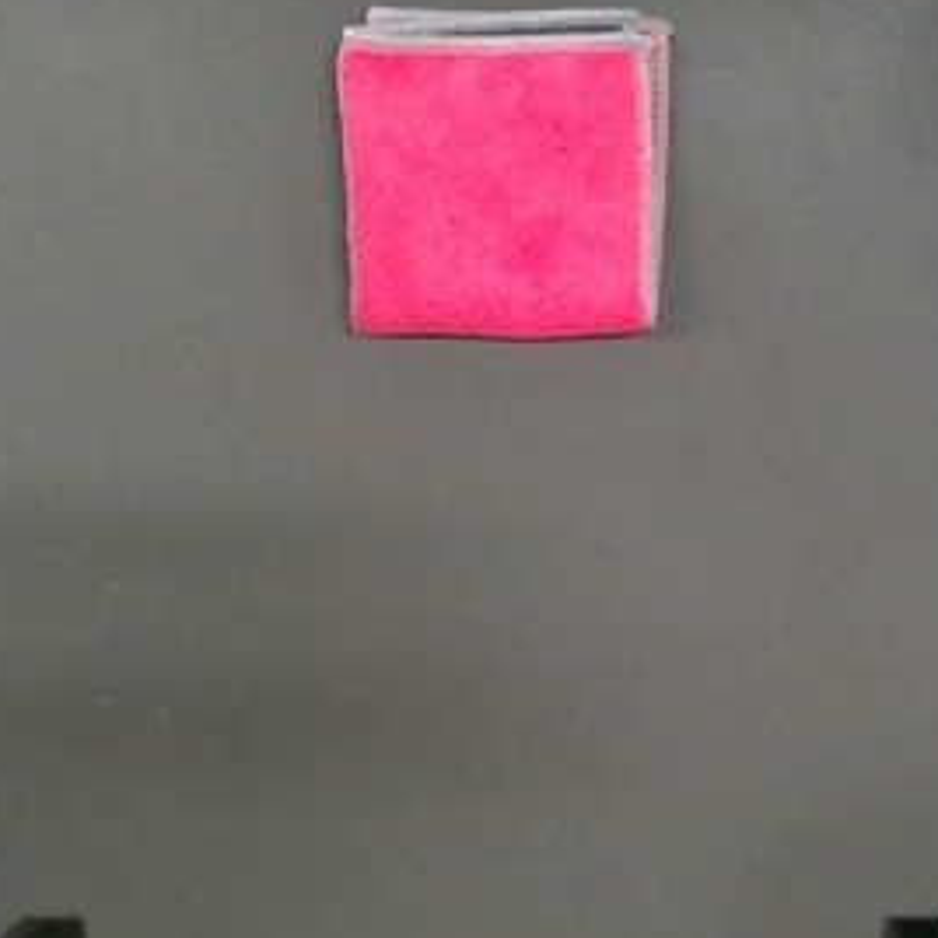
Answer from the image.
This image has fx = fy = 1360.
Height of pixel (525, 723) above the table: 0.000 metres.
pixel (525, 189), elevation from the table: 0.018 metres.
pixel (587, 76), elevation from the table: 0.020 metres.
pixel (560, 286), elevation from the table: 0.015 metres.
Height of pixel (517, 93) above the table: 0.019 metres.
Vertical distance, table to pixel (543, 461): 0.000 metres.
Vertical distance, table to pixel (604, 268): 0.016 metres.
